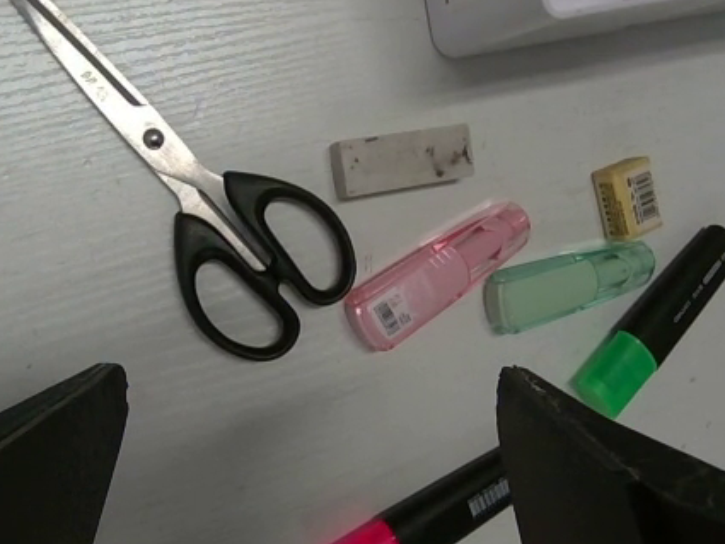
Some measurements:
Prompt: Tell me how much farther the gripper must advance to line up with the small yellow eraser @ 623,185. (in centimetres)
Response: About 14.0 cm

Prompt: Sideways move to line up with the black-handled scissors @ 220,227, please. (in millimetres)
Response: 35 mm to the left

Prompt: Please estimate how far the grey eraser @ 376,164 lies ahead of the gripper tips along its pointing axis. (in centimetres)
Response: About 11.4 cm

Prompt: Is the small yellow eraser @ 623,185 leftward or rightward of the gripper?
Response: Right

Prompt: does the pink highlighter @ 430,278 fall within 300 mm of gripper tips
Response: Yes

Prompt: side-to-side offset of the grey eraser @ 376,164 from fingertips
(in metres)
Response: 0.021 m to the right

